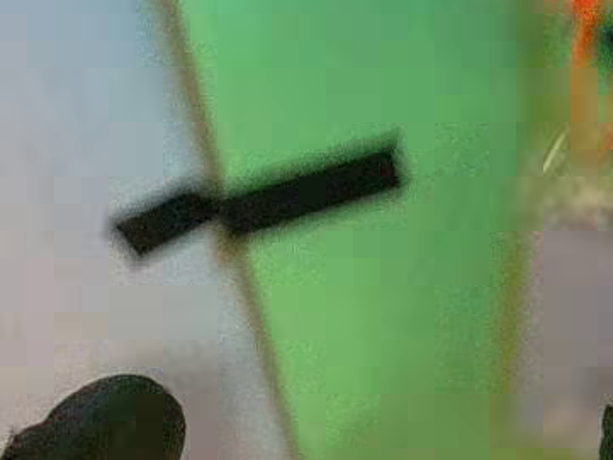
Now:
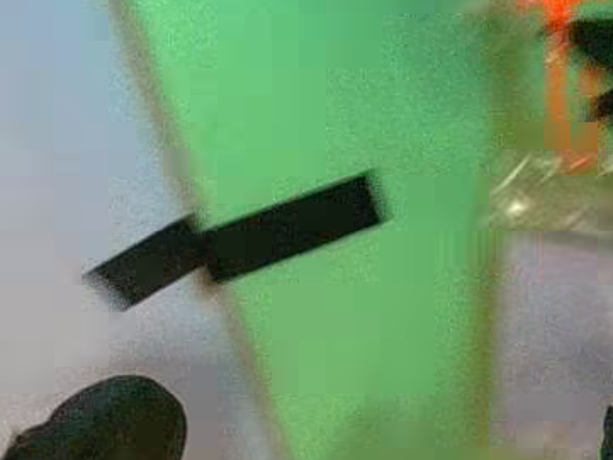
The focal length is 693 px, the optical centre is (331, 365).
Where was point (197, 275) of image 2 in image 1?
[214, 234]
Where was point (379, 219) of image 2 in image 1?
[405, 184]
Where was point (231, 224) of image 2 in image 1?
[251, 189]
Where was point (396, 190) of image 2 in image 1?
[418, 161]
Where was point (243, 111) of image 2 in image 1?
[271, 72]
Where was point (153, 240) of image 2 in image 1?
[175, 198]
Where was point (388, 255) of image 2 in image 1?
[406, 226]
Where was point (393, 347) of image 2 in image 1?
[406, 320]
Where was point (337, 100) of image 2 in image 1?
[364, 67]
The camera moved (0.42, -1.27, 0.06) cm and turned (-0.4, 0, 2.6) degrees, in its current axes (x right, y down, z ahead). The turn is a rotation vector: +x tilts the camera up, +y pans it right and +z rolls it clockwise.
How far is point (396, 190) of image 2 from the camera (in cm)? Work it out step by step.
Match in image 1: (418, 161)
Lens distortion: small
Corrected for the turn = (418, 161) rotated by (0.4, 0, -2.6) degrees = (409, 152)
Shift in y = 152 − 190 = -38 px
Pixels from centre = 152 − 365 = -213 px
Depth = (focal length × move down − pixels from centre × move ahead) ÷ shift = (693 × (-1.27) − (-213) × 0.06) ÷ (-38) = (-880.11 − (-12.78)) ÷ (-38) = -867.33 ÷ (-38) = 22.8 cm
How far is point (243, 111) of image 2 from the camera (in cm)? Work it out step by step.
Match in image 1: (271, 72)
Lens distortion: small
Corrected for the turn = (271, 72) rotated by (0.4, 0, -2.6) degrees = (257, 69)
Shift in y = 69 − 111 = -42 px
Pixels from centre = 69 − 365 = -296 px
Depth = (focal length × move down − pixels from centre × move ahead) ÷ shift = (693 × (-1.27) − (-296) × 0.06) ÷ (-42) = (-880.11 − (-17.76)) ÷ (-42) = -862.35 ÷ (-42) = 20.5 cm
